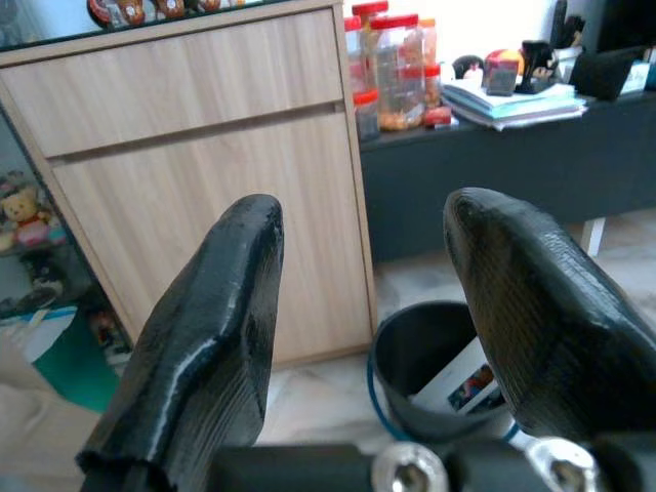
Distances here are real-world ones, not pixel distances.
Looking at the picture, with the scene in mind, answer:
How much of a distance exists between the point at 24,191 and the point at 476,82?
4.079 ft

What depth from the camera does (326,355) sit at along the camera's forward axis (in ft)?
3.337

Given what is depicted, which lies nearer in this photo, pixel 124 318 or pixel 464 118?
pixel 124 318

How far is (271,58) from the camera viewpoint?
2.141ft

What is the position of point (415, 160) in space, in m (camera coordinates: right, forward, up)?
(0.208, 0.944, 0.183)

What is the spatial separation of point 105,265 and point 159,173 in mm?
226

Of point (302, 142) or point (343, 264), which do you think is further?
point (343, 264)

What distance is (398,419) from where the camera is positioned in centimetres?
73.5

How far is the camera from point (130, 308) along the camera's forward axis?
855 mm

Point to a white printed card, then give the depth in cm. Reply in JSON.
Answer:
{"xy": [459, 385], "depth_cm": 81.2}

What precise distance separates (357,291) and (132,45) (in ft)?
2.036

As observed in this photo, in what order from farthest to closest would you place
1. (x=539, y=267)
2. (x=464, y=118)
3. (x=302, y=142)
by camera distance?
1. (x=464, y=118)
2. (x=302, y=142)
3. (x=539, y=267)

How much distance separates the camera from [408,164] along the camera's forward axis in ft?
3.105

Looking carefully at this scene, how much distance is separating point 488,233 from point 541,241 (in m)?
0.011

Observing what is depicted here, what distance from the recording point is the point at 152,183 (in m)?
0.729

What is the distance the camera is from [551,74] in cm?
93.0

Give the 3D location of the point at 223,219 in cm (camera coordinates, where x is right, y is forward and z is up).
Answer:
(-1.9, 7.7, 0.4)

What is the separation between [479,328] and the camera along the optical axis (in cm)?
8.4
